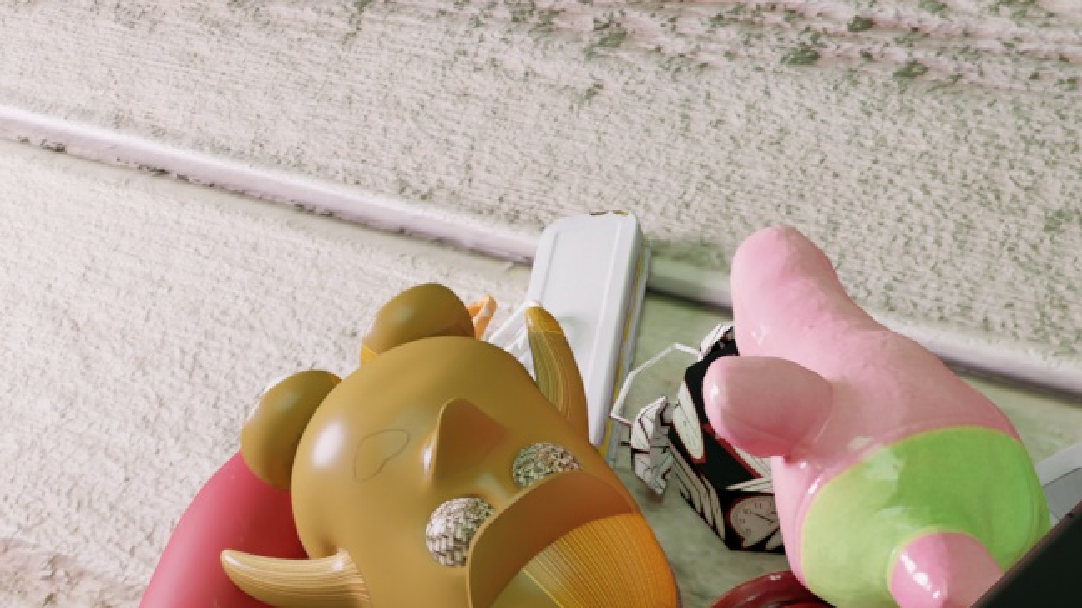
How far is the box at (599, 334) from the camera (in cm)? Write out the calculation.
Edges: (632, 214), (591, 443)
Physical size ≈ 12.6 cm
Size in pixels = √((632 - 591)² + (443 - 214)²) = 233 px
Focal length ≈ 1530 px
Distance from the camera = focal length × physical size / size in pixels = 1530 × 12.6 / 233 = 82.7 cm
